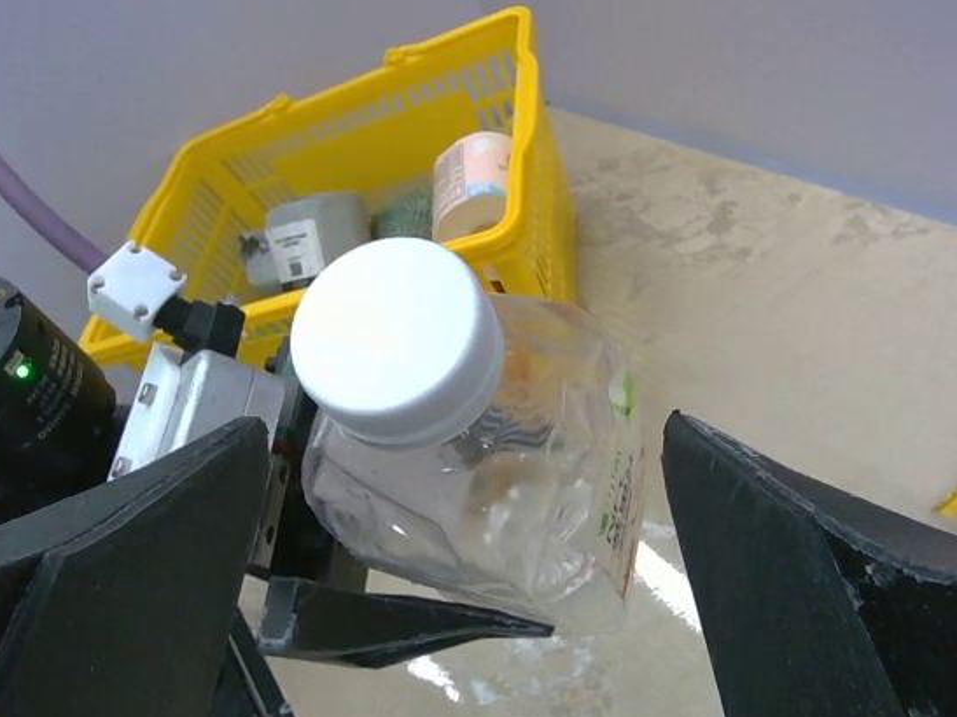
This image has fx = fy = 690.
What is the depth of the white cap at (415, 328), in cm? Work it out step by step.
Real size ≈ 3.7 cm
Opposite edges: (328, 416), (471, 274)
Apparent size = √((471 - 328)² + (416 - 274)²) = 202 px
Depth = focal length · real size / apparent size = 690 · 3.7 / 202 = 12.6 cm
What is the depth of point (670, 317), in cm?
66.3
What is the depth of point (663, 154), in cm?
80.1
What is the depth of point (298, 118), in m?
0.751
